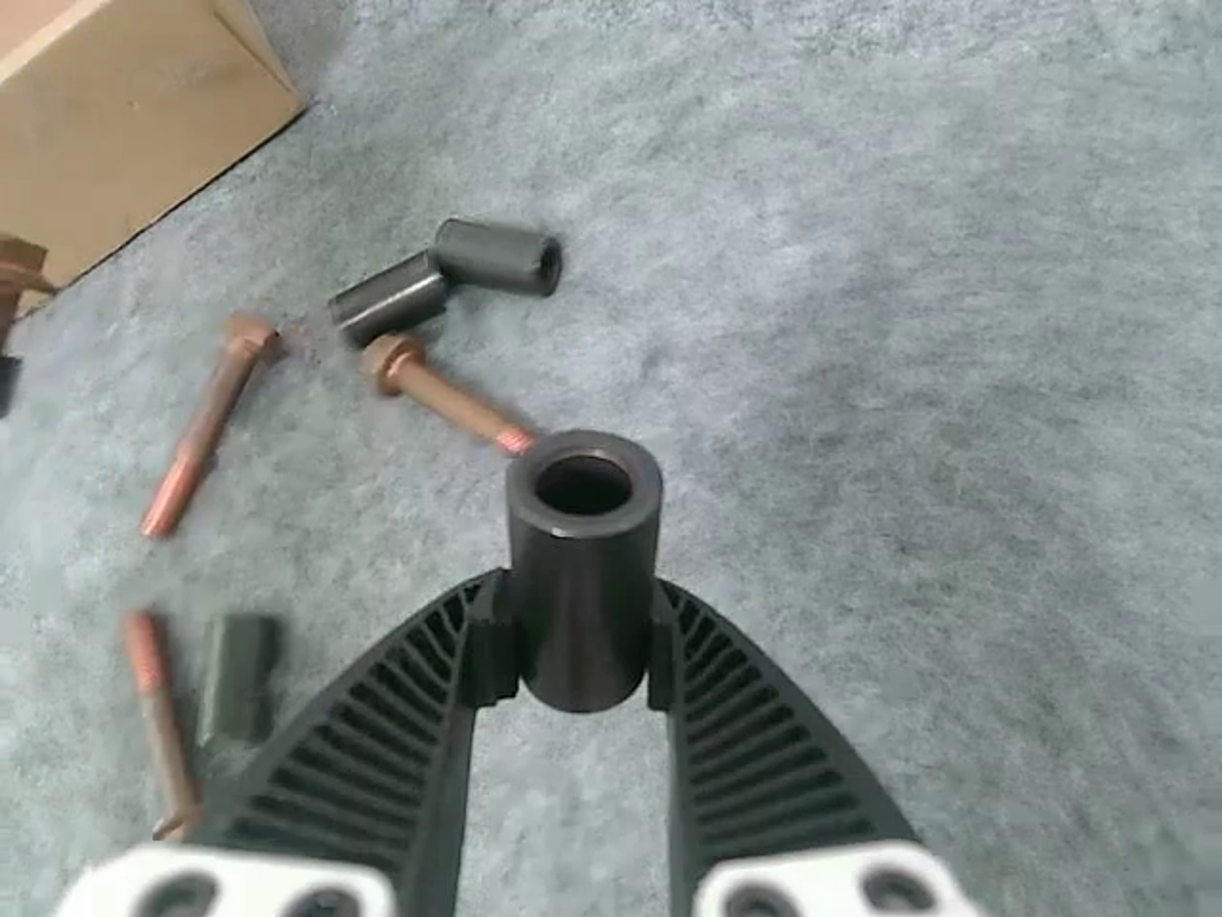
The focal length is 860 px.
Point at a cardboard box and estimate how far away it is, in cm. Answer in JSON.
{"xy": [134, 100], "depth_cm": 26.2}
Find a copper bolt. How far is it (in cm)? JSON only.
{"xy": [252, 339], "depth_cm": 26.3}
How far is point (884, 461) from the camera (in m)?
0.215
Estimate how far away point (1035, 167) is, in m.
0.225
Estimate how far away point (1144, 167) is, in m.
0.218
